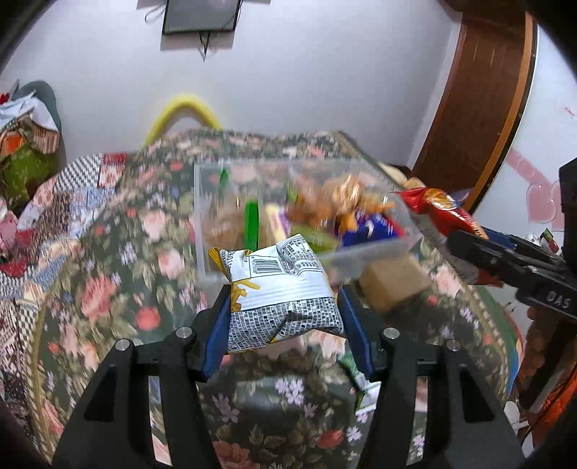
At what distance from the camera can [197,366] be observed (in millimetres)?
60

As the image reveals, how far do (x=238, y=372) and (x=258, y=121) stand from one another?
4.659 ft

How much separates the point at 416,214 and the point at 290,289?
10.6 centimetres

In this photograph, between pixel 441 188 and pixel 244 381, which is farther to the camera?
pixel 441 188

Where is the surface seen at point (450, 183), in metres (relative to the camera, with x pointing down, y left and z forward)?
(-0.458, -1.493, 1.609)

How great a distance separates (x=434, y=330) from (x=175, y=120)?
143.3 centimetres

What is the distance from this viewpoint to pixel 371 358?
0.067m

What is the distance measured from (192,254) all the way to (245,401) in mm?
173

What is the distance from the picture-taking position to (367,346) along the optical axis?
7.2 centimetres

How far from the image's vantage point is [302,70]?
112.4 centimetres

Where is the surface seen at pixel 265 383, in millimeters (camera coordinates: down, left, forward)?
(130, 20, 159)

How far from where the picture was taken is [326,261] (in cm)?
18.6

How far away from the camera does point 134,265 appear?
213 millimetres

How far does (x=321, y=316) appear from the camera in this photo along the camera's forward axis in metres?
0.097

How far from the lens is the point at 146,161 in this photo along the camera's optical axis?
411mm

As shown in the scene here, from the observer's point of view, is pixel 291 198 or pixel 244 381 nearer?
pixel 244 381

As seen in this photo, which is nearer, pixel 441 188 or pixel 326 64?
pixel 326 64

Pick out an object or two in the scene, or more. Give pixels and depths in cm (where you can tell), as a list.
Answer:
- floral cloth (119, 274): 19.8 cm
- white snack bag (277, 274): 10.7 cm
- clear plastic bin (200, 216)
- brown box (392, 284): 21.3 cm
